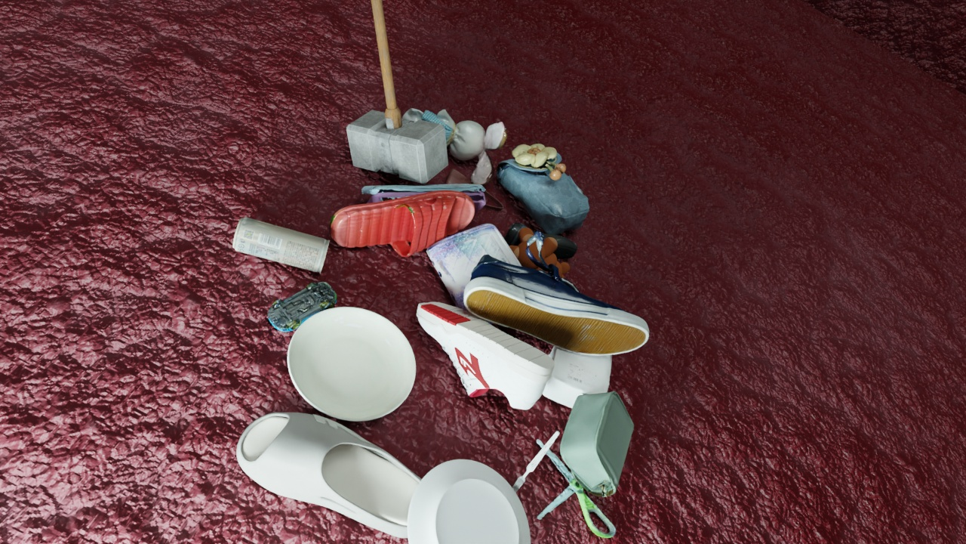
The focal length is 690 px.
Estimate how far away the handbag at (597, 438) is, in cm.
101.6
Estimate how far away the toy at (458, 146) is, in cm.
133.7
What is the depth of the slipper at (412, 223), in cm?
113.8
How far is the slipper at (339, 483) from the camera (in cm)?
87.5
